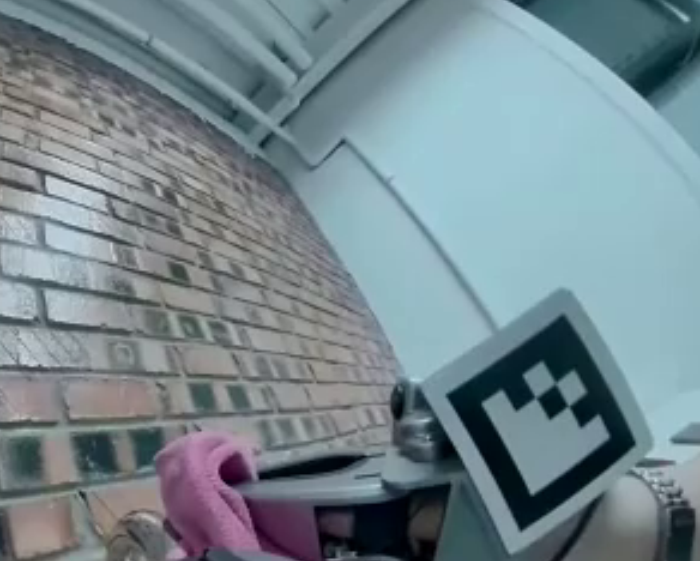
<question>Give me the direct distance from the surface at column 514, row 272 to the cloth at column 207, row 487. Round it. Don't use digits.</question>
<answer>one hundred fifty centimetres</answer>
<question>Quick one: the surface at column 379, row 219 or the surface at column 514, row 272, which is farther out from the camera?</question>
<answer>the surface at column 379, row 219</answer>
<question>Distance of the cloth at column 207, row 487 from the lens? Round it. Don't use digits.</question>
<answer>thirteen centimetres</answer>
